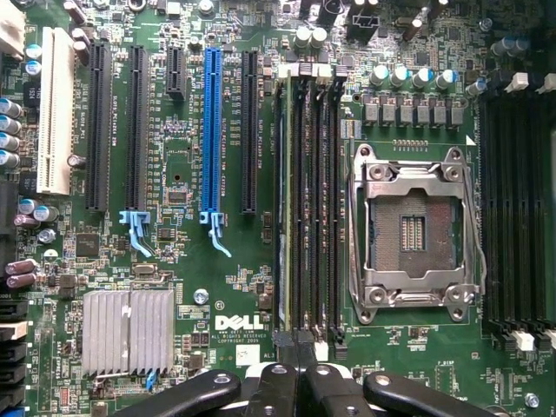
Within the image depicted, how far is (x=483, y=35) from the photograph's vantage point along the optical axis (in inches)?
8.43

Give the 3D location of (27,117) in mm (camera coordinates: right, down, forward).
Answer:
(-139, -53, 188)

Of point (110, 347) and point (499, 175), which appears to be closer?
point (110, 347)

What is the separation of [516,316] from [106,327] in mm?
235

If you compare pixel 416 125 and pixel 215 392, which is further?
pixel 416 125

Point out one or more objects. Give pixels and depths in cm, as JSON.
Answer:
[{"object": "processor socket", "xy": [413, 226], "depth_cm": 20.2}, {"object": "ribbed silver heatsink", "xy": [128, 331], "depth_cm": 18.2}, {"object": "long thin green circuit-board stick", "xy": [283, 208], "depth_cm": 19.3}]

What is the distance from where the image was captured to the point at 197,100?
19.7 cm

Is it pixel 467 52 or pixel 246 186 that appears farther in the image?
pixel 467 52

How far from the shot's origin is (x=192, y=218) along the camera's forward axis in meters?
0.19

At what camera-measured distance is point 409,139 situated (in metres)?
0.21

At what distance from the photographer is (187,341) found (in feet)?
0.62

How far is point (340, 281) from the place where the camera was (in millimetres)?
198

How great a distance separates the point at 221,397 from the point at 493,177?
20.5cm

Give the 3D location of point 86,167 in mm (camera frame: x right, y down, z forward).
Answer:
(-104, -25, 185)

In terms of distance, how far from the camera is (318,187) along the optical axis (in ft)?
0.65

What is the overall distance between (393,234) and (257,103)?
0.11 meters

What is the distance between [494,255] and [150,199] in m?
0.21

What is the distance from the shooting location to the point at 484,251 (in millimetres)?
206
